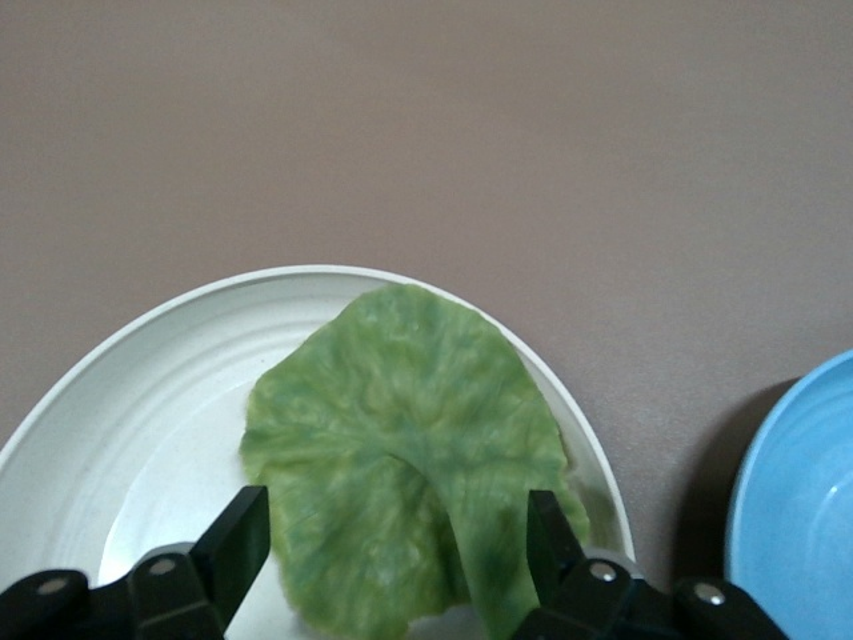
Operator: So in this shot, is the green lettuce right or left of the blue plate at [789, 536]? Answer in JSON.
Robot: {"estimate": "left"}
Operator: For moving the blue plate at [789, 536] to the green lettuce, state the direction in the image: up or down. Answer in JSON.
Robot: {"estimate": "up"}
